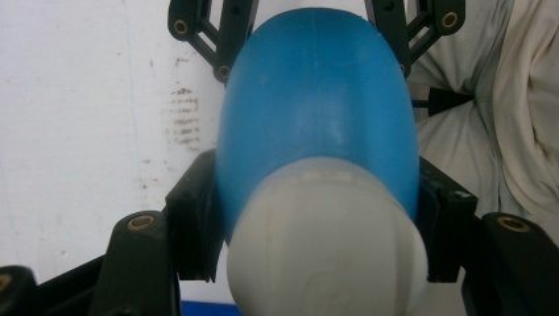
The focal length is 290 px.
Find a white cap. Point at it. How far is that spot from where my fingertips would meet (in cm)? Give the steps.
Where the fingertips would meet: pixel (304, 177), depth: about 11.4 cm
White cap: pixel (327, 258), depth: about 5.5 cm
Forward = object depth - fingertip depth = 5.5 - 11.4 = -5.9 cm
Right of the fingertips: about 0.0 cm
Down from the fingertips: about 1.2 cm
Total distance = sqrt(forward^2 + right^2 + down^2) = sqrt((-5.9)^2 + 0.0^2 + 1.2^2) = 6.0 cm
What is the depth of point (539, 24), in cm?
34.4
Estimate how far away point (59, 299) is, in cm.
6.4
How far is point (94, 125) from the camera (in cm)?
33.8
